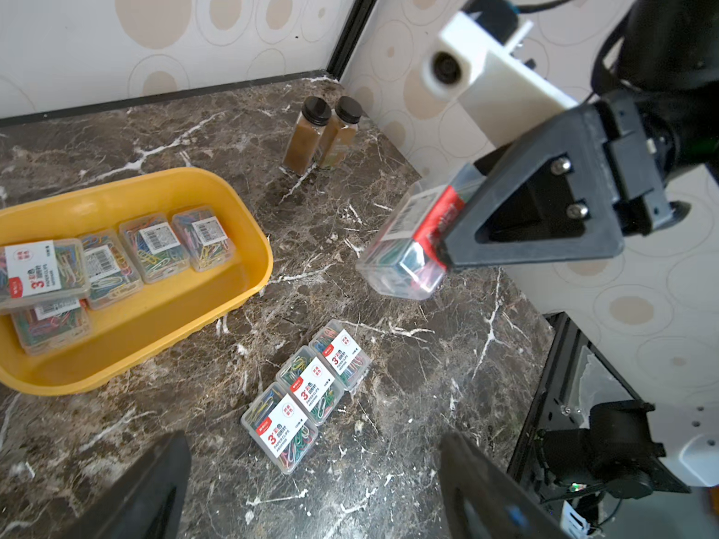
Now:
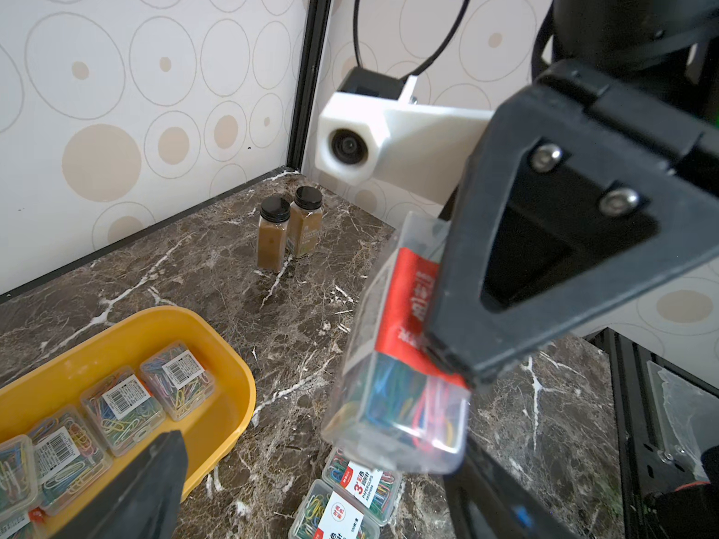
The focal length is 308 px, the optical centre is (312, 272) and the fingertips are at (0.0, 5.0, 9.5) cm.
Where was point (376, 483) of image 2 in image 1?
[349, 362]
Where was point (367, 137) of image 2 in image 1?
[464, 68]
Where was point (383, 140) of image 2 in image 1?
[477, 75]
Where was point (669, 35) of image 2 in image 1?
[709, 67]
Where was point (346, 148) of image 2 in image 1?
[445, 68]
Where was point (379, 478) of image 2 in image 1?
[352, 359]
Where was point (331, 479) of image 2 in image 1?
[315, 349]
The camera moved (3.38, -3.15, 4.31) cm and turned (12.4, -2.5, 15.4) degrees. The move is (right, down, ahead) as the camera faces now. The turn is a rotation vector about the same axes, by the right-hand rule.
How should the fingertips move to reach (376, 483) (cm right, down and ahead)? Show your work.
Match in image 1: (349, 362)
Lens distortion: small, but non-square pixels can throw off triangulation
Depth by eye ≈ 29.8 cm
Right of the camera ≈ 6.2 cm
Down from the camera ≈ 19.1 cm
Offset = (right, down, depth) - fingertips = (6.2, 19.1, 29.8) - (0.0, 5.0, 9.5) = (6.2, 14.1, 20.3) cm
Is that point where the fingertips would close? no
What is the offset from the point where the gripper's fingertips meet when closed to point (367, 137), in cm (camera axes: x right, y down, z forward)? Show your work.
Match in image 1: (464, 68)
Lens distortion: small, but non-square pixels can throw off triangulation
Depth by eye ≈ 14.3 cm
Right of the camera ≈ 2.6 cm
Down from the camera ≈ -5.9 cm
Offset = (right, down, depth) - fingertips = (2.6, -5.9, 14.3) - (0.0, 5.0, 9.5) = (2.6, -10.9, 4.8) cm
Is that point where the fingertips would close? no
